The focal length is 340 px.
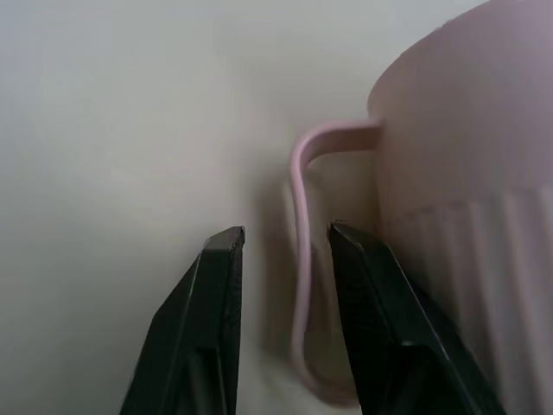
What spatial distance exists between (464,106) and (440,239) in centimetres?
2.7

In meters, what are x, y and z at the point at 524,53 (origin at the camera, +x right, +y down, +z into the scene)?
(0.047, -0.029, 0.063)

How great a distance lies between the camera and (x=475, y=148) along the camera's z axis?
6.6 centimetres

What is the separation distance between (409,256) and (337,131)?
0.037 metres

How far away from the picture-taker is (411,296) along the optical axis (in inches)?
2.52

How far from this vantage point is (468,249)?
0.063m

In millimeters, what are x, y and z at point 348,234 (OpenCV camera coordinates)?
(18, 7, 81)

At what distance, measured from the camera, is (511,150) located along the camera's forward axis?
63 millimetres

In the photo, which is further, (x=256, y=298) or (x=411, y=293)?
(x=256, y=298)

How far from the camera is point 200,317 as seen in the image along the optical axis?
6.1cm

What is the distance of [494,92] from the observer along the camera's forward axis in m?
0.066

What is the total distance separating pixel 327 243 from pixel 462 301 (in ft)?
0.143

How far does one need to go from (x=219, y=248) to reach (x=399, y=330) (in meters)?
0.040

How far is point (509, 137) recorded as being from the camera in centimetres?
6.3

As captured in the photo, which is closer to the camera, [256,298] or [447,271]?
[447,271]

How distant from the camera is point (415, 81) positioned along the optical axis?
7.5 cm

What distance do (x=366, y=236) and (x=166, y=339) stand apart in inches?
1.90

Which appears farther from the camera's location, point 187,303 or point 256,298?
point 256,298

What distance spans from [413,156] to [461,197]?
14mm

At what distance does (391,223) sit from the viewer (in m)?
0.082

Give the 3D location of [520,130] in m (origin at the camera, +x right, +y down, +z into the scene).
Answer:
(0.046, -0.014, 0.062)
